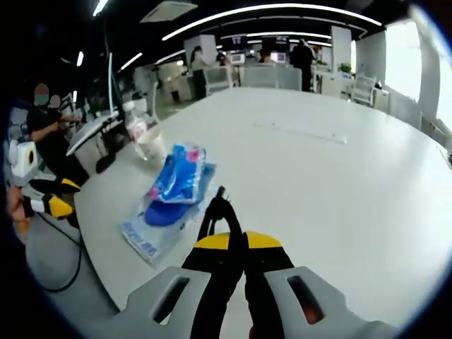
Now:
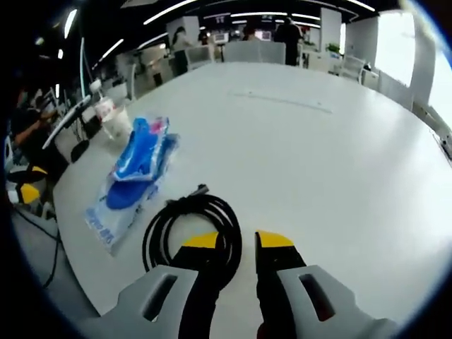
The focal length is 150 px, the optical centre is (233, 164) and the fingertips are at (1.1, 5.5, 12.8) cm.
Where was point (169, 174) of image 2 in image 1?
[208, 198]
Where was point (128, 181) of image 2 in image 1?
[171, 203]
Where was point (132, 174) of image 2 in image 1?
[176, 197]
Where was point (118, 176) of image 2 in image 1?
[163, 198]
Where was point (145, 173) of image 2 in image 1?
[187, 197]
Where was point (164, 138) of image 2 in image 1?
[204, 166]
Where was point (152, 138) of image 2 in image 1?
[191, 165]
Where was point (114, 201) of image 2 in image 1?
[153, 218]
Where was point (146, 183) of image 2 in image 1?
[188, 206]
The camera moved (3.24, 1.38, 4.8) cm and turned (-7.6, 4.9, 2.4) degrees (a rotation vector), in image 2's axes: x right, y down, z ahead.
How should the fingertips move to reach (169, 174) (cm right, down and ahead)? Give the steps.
Same point in image 1: (208, 198)
Lens distortion: too large to triangulate
Depth by eye: about 21.2 cm
Right of the camera: about -9.6 cm
Down from the camera: about 1.6 cm
Offset = (right, down, depth) - fingertips = (-9.6, 1.6, 21.2) - (1.1, 5.5, 12.8) = (-10.7, -3.9, 8.4) cm
Between the fingers? no
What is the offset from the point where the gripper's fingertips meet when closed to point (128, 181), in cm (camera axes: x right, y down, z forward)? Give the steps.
Same point in image 1: (171, 203)
Lens distortion: too large to triangulate
Depth by eye: about 19.6 cm
Right of the camera: about -16.7 cm
Down from the camera: about 2.8 cm
Offset = (right, down, depth) - fingertips = (-16.7, 2.8, 19.6) - (1.1, 5.5, 12.8) = (-17.8, -2.7, 6.8) cm
Between the fingers? no
